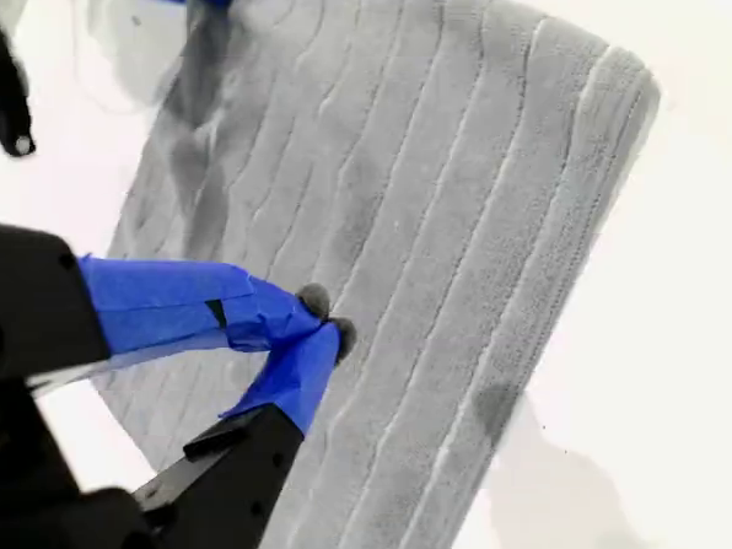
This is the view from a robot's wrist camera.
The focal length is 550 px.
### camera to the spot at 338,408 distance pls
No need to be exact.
26 cm, roughly.

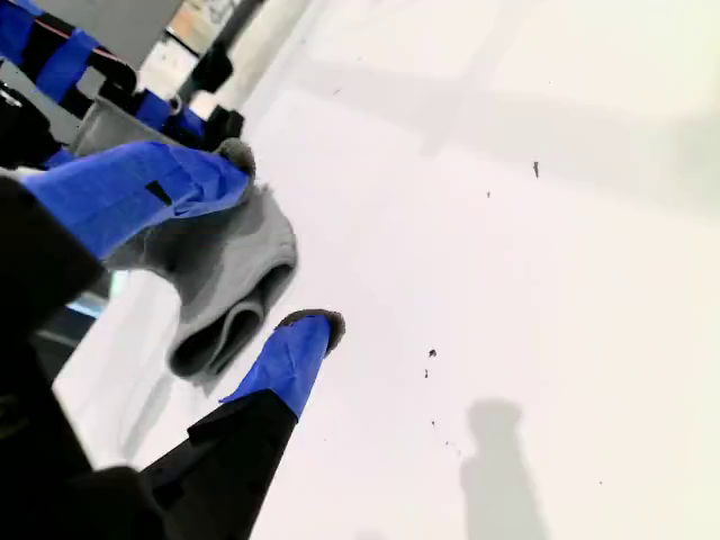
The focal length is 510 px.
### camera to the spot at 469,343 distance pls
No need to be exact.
19 cm, roughly.

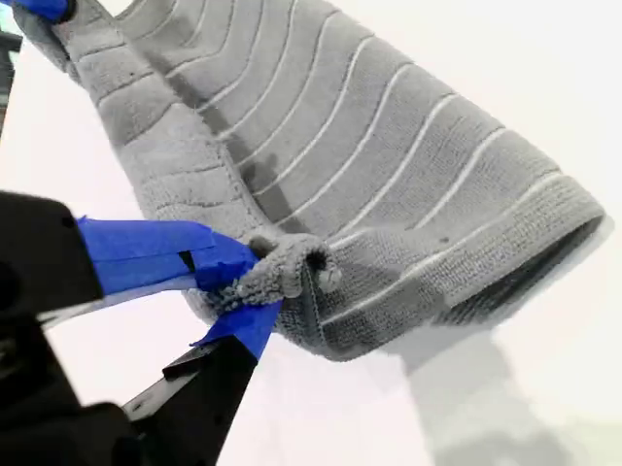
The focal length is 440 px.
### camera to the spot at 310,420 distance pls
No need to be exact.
21 cm, roughly.

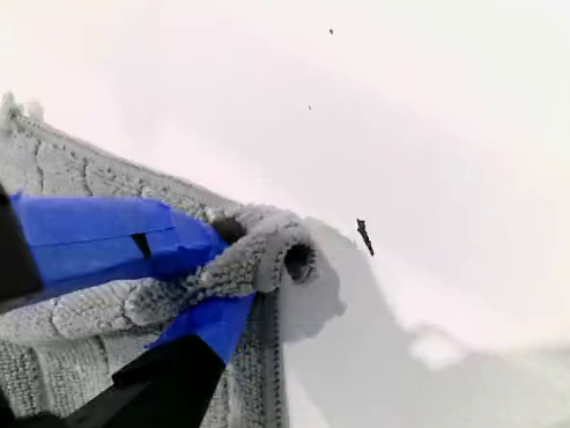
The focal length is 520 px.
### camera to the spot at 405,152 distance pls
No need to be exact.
11 cm, roughly.

